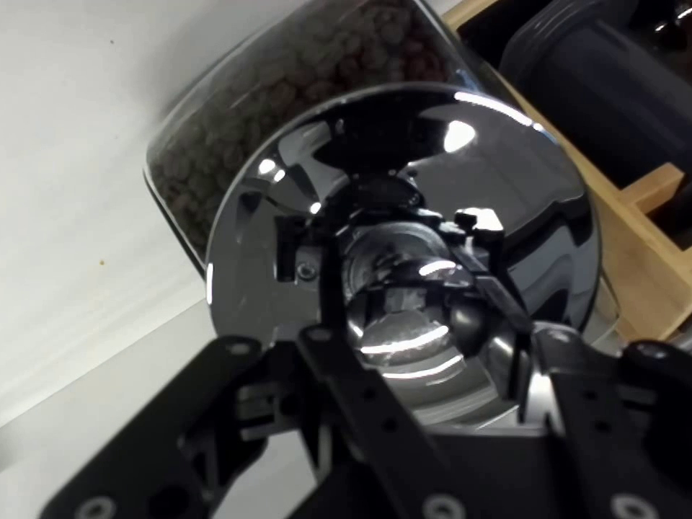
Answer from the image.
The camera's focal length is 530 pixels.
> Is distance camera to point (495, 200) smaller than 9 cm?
No
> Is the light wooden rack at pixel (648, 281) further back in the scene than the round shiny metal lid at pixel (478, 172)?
Yes
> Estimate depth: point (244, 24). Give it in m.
~0.260 m
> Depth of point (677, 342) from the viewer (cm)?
~33.0 cm
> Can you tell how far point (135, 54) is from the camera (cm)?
~24.3 cm
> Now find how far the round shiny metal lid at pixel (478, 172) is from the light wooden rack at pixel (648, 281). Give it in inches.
~5.0 in
